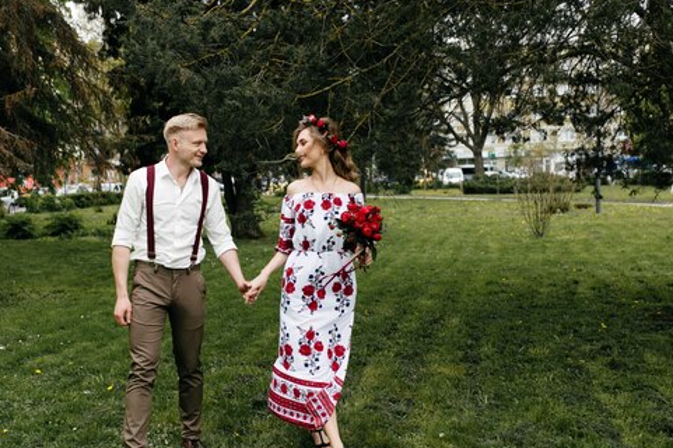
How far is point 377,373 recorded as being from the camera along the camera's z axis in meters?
6.00

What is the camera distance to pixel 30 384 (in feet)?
18.7

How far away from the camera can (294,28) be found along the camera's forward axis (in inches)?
247

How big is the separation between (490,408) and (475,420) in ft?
1.14

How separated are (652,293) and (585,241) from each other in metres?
6.88

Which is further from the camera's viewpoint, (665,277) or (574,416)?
(665,277)

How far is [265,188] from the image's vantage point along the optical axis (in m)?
7.22

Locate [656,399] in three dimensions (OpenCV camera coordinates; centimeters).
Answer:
(244, 134, 528)

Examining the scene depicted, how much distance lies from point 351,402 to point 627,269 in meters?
8.96

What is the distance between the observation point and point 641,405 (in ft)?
16.8

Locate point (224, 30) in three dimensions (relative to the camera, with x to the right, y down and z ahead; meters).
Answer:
(-1.03, -1.77, 6.21)

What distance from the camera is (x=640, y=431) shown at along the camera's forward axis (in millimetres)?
4570

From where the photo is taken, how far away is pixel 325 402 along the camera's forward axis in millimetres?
4037

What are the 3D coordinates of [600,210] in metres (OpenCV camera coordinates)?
(9.92, -0.49, 26.14)

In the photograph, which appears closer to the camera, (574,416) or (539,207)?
(574,416)

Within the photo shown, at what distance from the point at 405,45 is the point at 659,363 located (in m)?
3.69

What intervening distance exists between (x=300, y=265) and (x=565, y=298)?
653 centimetres

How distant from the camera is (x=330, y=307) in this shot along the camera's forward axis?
162 inches

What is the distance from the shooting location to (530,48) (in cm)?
555

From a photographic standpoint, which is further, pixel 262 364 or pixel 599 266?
pixel 599 266

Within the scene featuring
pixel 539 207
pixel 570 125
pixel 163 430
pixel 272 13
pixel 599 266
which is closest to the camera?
pixel 163 430

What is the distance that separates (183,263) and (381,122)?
2.98 meters

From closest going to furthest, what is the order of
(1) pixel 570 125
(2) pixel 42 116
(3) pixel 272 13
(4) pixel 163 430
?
(4) pixel 163 430 < (3) pixel 272 13 < (1) pixel 570 125 < (2) pixel 42 116
